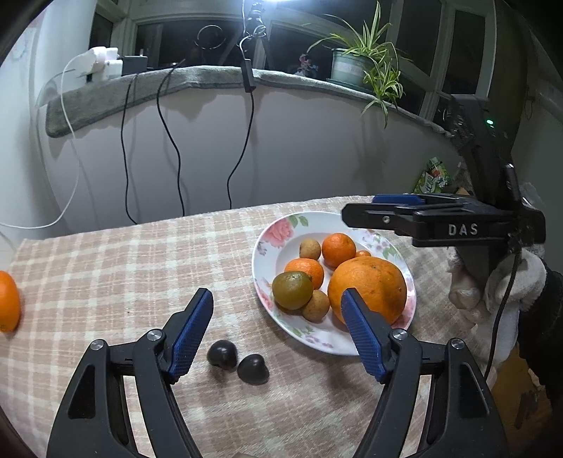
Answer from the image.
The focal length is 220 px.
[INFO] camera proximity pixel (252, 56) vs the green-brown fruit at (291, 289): The green-brown fruit at (291, 289)
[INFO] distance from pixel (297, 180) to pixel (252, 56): 87.6 cm
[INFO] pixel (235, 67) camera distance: 30.9 cm
